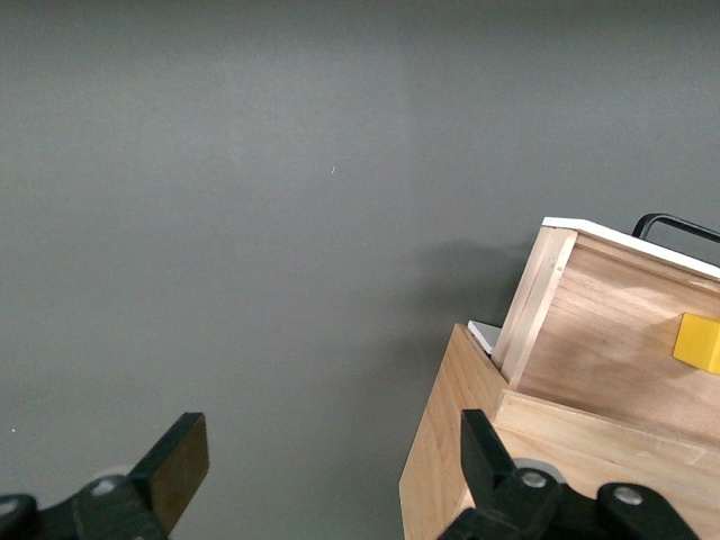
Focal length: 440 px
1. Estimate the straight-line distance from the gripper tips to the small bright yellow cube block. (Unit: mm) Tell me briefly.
445 mm, roughly.
